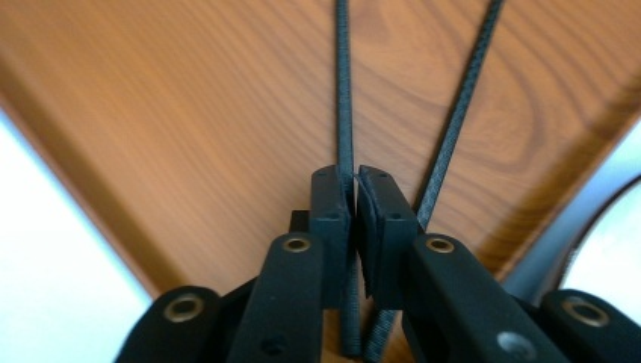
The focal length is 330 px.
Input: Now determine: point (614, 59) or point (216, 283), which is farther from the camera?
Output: point (614, 59)
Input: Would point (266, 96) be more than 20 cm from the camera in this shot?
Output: no
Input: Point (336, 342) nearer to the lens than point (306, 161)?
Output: yes
